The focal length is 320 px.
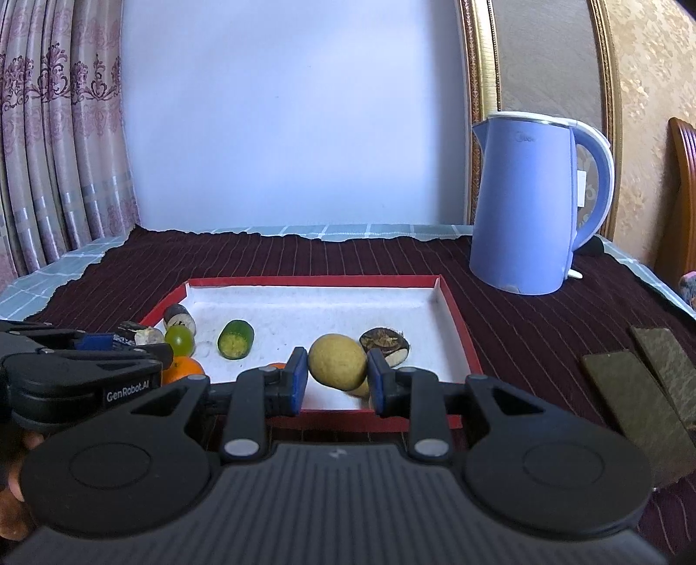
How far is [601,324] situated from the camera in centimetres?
28.9

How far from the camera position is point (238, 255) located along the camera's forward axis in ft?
1.831

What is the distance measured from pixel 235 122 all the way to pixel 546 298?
0.946 m

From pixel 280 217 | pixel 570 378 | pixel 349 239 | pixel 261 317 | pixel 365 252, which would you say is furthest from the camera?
pixel 280 217

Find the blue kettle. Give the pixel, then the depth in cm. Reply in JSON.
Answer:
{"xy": [529, 204], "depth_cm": 34.8}

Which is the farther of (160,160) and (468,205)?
(160,160)

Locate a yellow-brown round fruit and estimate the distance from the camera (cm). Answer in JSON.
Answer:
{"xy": [337, 361], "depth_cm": 12.9}

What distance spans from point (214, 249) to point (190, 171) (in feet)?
1.913

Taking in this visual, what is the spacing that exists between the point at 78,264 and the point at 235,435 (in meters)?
0.822

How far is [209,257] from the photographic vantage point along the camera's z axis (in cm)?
56.2

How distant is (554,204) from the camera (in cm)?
33.7

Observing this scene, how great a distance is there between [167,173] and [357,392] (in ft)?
3.685

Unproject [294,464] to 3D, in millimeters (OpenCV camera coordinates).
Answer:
(-8, 35, 52)

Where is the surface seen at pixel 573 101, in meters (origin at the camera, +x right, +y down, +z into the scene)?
(0.565, -0.417, 0.533)

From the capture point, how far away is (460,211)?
0.837 meters

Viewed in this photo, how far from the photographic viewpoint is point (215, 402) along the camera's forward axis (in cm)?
8.5

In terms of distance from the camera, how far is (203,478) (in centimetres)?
4.5

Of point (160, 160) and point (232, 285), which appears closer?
point (232, 285)

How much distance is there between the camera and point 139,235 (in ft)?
2.421
